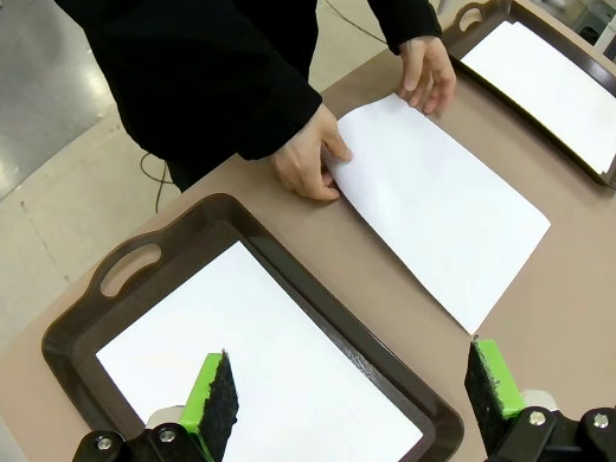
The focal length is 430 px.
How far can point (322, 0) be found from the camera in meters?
1.979

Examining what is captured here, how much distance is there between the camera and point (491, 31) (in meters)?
0.686

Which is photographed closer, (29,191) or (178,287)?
(178,287)

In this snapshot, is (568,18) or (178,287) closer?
(178,287)

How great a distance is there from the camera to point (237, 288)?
467 mm

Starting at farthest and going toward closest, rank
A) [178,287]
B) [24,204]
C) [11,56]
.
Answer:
[11,56]
[24,204]
[178,287]

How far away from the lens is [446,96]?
54.8 centimetres

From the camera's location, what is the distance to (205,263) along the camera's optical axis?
1.564ft

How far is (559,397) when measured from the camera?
431 mm

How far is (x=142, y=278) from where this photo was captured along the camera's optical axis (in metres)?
0.464

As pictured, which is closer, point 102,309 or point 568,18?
point 102,309

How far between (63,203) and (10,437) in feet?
3.003

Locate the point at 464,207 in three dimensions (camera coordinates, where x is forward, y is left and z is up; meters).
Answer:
(0.531, -0.204, 0.030)

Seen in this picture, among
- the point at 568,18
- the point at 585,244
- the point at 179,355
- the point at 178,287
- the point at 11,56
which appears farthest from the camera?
the point at 568,18

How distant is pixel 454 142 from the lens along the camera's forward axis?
57.4 cm

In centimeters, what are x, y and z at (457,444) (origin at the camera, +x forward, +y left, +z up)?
(38.4, -15.2, -22.1)

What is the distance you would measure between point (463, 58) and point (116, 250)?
600 mm

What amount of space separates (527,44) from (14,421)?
100.1 centimetres

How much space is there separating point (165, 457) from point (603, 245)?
635 mm

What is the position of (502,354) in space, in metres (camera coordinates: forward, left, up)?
(0.454, -0.228, -0.147)

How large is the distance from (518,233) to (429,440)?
0.289 meters

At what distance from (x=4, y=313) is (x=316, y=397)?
56.92 inches

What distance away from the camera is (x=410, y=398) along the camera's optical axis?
0.424 meters
